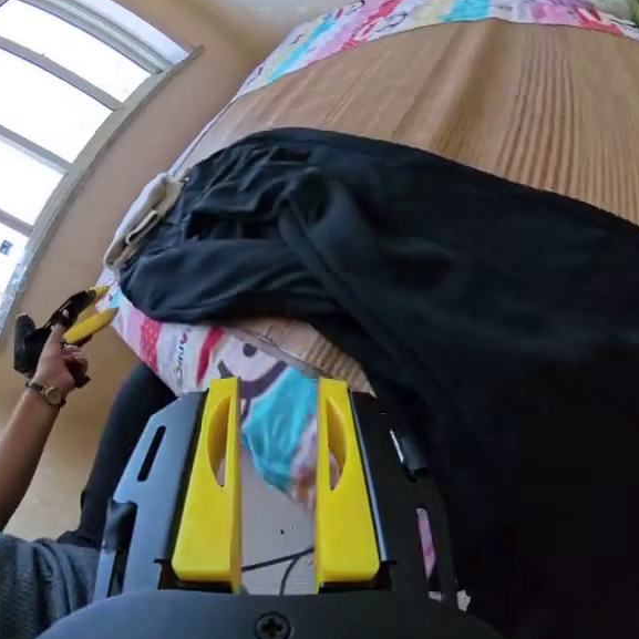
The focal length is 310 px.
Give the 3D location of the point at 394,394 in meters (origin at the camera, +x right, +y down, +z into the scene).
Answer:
(0.062, 0.059, 0.247)

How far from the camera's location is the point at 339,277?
1.023 ft

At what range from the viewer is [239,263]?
15.75 inches

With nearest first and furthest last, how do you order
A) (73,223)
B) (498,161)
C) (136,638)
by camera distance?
(136,638), (498,161), (73,223)

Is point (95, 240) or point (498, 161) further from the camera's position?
point (95, 240)

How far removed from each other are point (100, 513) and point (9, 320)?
154.0 centimetres

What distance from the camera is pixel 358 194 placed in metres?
0.382

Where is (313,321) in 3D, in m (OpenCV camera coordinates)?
(-0.006, 0.002, 0.330)

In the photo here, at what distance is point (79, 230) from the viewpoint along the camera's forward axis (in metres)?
1.368

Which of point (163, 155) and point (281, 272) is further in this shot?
point (163, 155)

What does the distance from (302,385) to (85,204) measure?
1.790m

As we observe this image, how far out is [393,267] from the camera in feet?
0.965

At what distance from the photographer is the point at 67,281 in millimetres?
1349

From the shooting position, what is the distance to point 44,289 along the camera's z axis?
1.282 metres

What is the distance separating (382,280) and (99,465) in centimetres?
58.8

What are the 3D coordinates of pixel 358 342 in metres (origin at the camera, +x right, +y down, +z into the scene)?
(0.036, 0.021, 0.290)

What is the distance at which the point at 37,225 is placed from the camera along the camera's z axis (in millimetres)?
1244

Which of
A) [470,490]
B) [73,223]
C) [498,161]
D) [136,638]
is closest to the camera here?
[136,638]

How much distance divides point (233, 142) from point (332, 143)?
516 millimetres

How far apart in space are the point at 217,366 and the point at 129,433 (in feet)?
1.000

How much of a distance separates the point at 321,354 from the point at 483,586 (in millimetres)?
246

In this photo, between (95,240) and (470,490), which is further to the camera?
(95,240)

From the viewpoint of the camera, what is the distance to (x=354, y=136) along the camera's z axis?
0.486 metres
